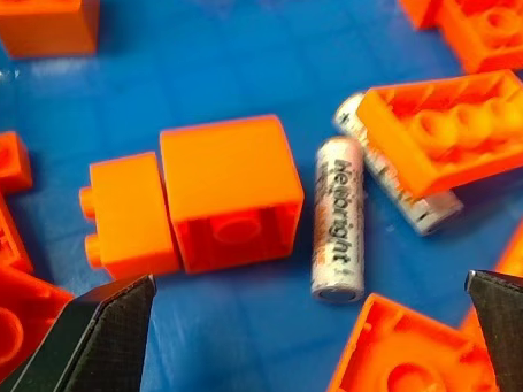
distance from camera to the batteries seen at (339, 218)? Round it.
5 in.
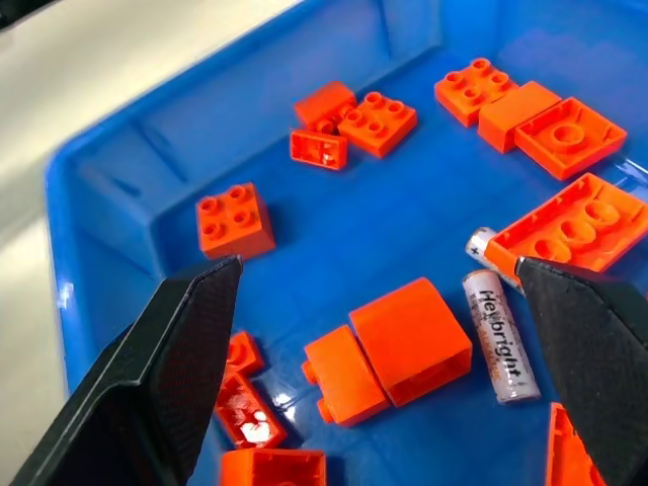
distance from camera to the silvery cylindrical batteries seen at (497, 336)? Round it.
6 in.
